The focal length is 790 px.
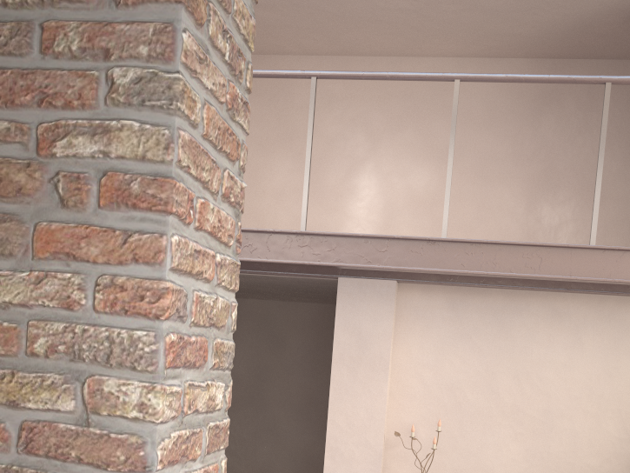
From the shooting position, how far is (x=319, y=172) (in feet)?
25.3

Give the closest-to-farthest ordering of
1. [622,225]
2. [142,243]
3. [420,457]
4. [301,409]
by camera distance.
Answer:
[142,243], [420,457], [622,225], [301,409]

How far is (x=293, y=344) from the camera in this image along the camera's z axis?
26.5 feet

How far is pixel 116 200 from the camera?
49.7 inches

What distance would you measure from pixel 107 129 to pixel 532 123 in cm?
659

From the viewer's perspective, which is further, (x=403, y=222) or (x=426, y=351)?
(x=403, y=222)

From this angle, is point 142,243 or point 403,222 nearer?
point 142,243

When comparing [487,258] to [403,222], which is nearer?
[487,258]

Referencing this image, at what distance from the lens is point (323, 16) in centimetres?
706

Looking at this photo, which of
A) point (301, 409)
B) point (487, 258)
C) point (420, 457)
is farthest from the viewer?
point (301, 409)

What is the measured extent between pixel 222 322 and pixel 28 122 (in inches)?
18.6

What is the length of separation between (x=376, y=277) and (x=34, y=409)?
4446 mm

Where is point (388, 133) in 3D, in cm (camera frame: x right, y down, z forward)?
(68, -91, 764)

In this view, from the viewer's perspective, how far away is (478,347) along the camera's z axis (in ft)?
17.7

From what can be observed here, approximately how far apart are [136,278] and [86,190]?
158mm

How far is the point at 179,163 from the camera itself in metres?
1.28

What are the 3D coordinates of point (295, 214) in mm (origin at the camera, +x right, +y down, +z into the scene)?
(-188, -192, 7679)

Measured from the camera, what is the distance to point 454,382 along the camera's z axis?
17.7 ft

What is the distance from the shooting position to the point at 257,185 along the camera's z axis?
7.79 meters

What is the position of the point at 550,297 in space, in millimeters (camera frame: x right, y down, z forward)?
(1599, 411, 5373)

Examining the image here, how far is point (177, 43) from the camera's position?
1.29 metres

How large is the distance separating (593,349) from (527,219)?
86.8 inches

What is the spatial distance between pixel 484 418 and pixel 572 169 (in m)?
2.91
